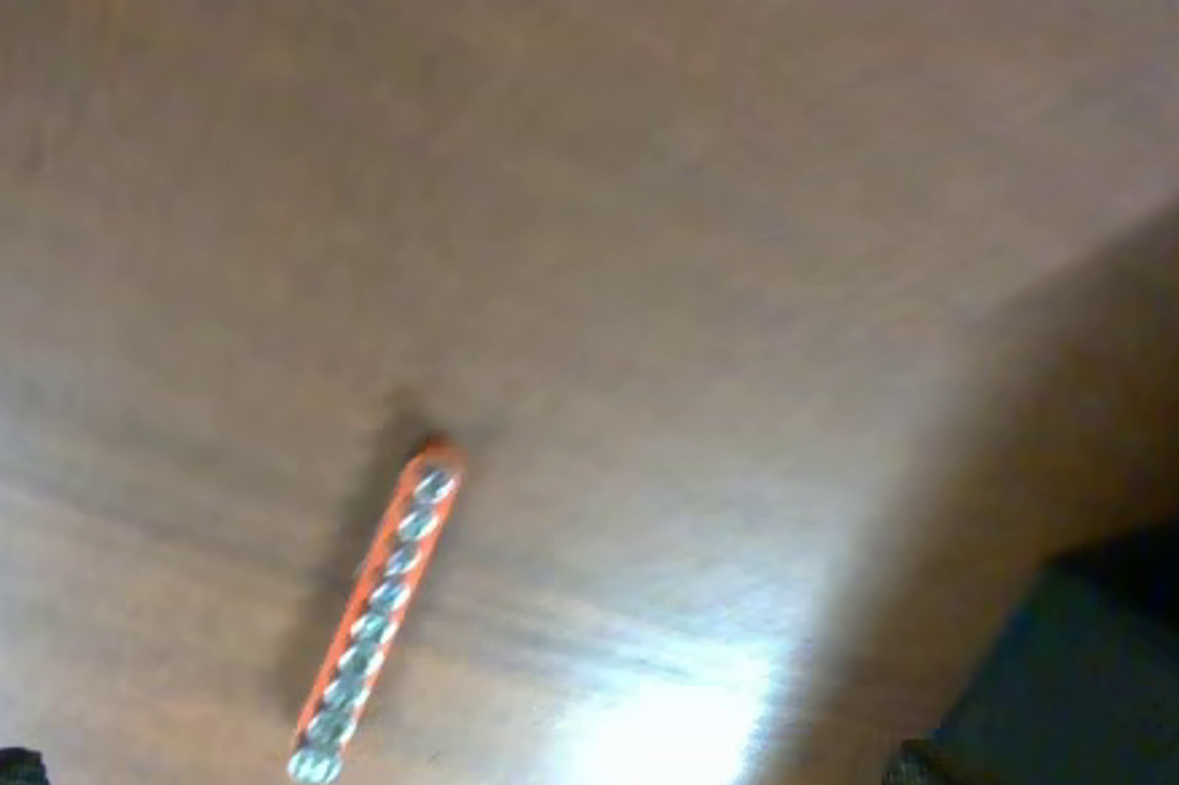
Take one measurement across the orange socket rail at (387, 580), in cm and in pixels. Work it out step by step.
Actual size: about 12.3 cm
Edges: (301, 783), (446, 443)
Size in the image = sqrt((446 - 301)^2 + (783 - 443)^2) = 370 px
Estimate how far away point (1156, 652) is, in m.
0.25
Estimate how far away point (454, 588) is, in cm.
28.8
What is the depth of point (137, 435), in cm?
26.2
